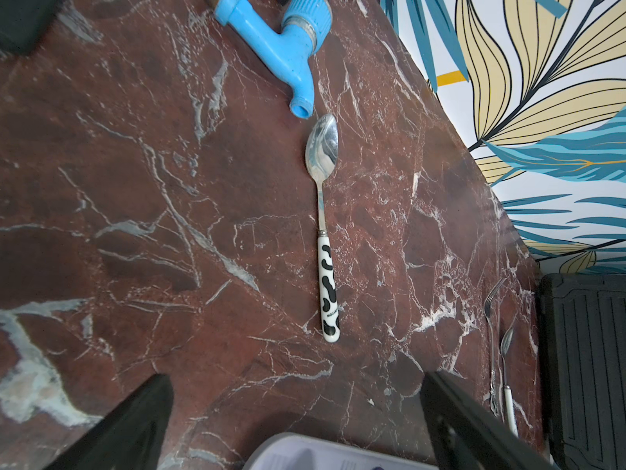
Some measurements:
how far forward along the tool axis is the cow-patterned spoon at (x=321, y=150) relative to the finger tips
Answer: ~6.7 inches
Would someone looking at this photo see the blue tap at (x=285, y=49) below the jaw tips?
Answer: nope
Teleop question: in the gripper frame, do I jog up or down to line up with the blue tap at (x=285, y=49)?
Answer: up
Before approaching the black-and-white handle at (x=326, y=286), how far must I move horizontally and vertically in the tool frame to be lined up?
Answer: right: 1.0 inches; down: 1.9 inches
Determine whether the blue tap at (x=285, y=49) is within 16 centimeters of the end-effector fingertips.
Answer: nope
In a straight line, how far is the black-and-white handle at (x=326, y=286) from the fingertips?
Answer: ~5.0 inches
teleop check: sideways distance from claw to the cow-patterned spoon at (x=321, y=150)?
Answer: right: 0.9 inches
